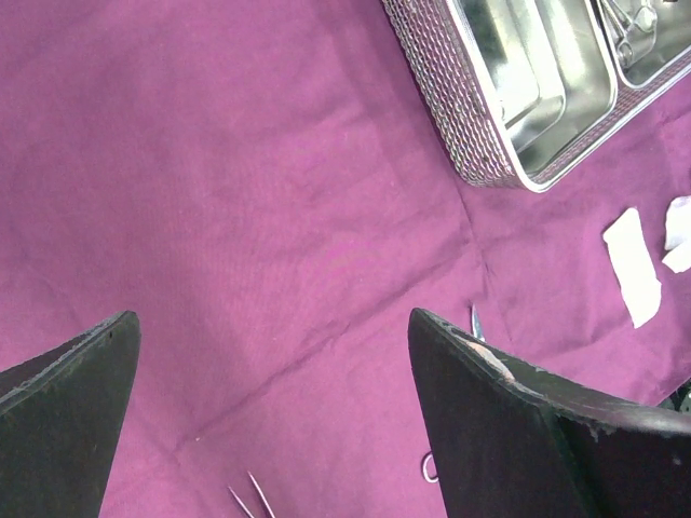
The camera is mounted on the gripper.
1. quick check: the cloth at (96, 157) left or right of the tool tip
Left.
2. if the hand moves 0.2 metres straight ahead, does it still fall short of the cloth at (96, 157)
No.
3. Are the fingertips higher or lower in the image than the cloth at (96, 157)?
Lower.
